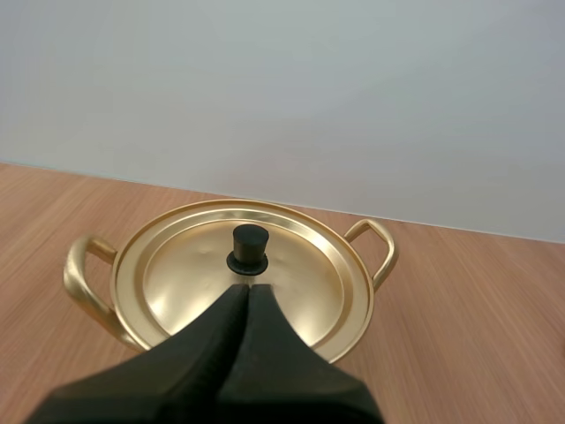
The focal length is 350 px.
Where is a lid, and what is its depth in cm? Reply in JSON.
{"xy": [173, 268], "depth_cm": 22.1}
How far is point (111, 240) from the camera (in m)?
0.327
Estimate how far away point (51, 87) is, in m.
0.361
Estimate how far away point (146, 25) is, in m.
0.328
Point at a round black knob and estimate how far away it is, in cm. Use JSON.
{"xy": [248, 258], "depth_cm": 22.1}
